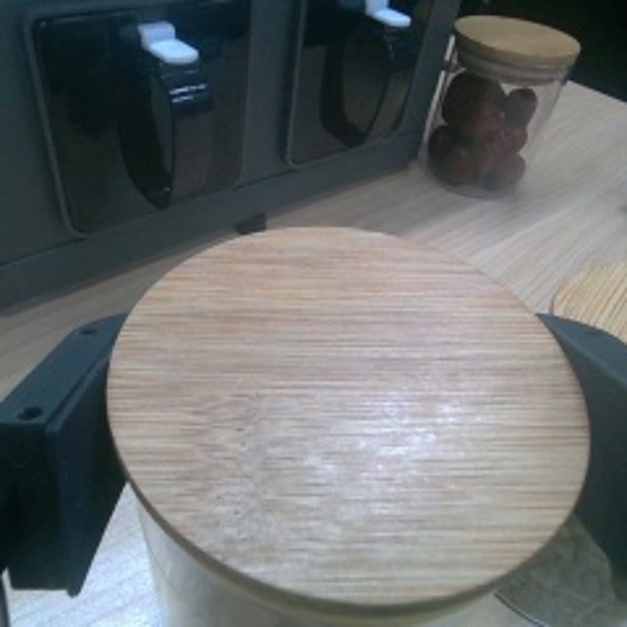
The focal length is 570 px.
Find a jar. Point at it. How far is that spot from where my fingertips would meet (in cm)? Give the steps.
Where the fingertips would meet: pixel (332, 351), depth: about 11.4 cm
Jar: pixel (510, 64), depth: about 23.3 cm
Forward = object depth - fingertip depth = 23.3 - 11.4 = 11.9 cm
Right of the fingertips: about 8.4 cm
Down from the fingertips: about -11.1 cm
Total distance = sqrt(forward^2 + right^2 + down^2) = sqrt(11.9^2 + 8.4^2 + (-11.1)^2) = 18.3 cm
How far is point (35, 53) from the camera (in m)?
0.130
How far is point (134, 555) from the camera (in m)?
0.125
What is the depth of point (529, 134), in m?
0.250
